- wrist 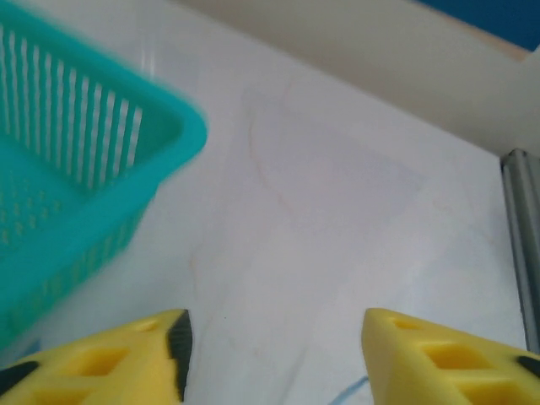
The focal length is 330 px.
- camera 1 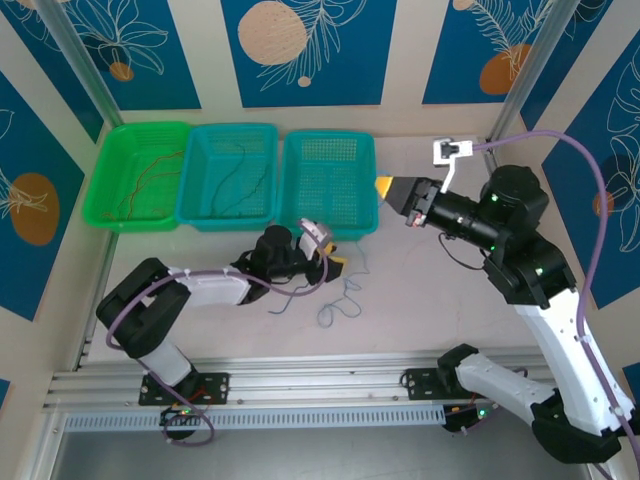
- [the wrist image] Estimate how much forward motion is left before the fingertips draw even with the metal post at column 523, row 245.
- Roughly 244 mm ahead of the tips.
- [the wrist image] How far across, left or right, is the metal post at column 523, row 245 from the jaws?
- Approximately 281 mm to the right.
